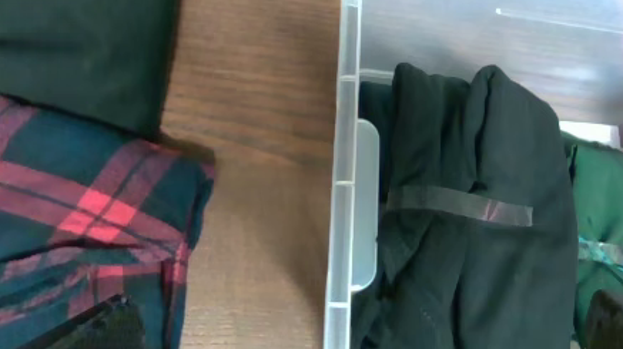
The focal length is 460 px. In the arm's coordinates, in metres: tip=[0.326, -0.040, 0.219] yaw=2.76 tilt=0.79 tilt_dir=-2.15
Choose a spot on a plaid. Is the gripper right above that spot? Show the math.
Plaid: at (47, 207)
Where the gripper would land: (284, 305)
Error right in the image ≈ -0.135 m
Error up in the image ≈ 0.050 m
Image right, in the arm's axes = (cos(yaw), sin(yaw)) = (cos(2.76), sin(2.76)) = (-0.928, 0.372)
Image up, in the arm's axes = (-sin(yaw), cos(yaw)) = (-0.372, -0.928)
Move = error right × image right + error up × image up = -0.135 × (-0.928, 0.372) + 0.050 × (-0.372, -0.928) = (0.107, -0.097) m
Target = tip + move = (0.326, -0.040) + (0.107, -0.097) = (0.433, -0.137) m
Length of the move = √(0.107² + (-0.097)²) = 0.144 m
Lined up (within 0.02 m)? 0.144 ≥ 0.02, so no
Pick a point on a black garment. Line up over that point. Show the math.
Black garment: at (462, 309)
Where the gripper would land: (284, 305)
Error right in the image ≈ 0.083 m
Error up in the image ≈ -0.001 m
Image right, in the arm's axes = (cos(yaw), sin(yaw)) = (cos(2.76), sin(2.76)) = (-0.928, 0.372)
Image up, in the arm's axes = (-sin(yaw), cos(yaw)) = (-0.372, -0.928)
Move = error right × image right + error up × image up = 0.083 × (-0.928, 0.372) + (-0.001) × (-0.372, -0.928) = (-0.077, 0.032) m
Target = tip + move = (0.326, -0.040) + (-0.077, 0.032) = (0.249, -0.008) m
Length of the move = √((-0.077)² + 0.032²) = 0.083 m
Lined up before the move (within 0.02 m)? 0.083 ≥ 0.02, so no
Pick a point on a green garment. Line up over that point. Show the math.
Green garment: at (605, 168)
Where the gripper would land: (284, 305)
Error right in the image ≈ 0.203 m
Error up in the image ≈ 0.088 m
Image right, in the arm's axes = (cos(yaw), sin(yaw)) = (cos(2.76), sin(2.76)) = (-0.928, 0.372)
Image up, in the arm's axes = (-sin(yaw), cos(yaw)) = (-0.372, -0.928)
Move = error right × image right + error up × image up = 0.203 × (-0.928, 0.372) + 0.088 × (-0.372, -0.928) = (-0.221, -0.006) m
Target = tip + move = (0.326, -0.040) + (-0.221, -0.006) = (0.105, -0.046) m
Length of the move = √((-0.221)² + (-0.006)²) = 0.221 m
Lined up before the move (within 0.02 m)? 0.221 ≥ 0.02, so no
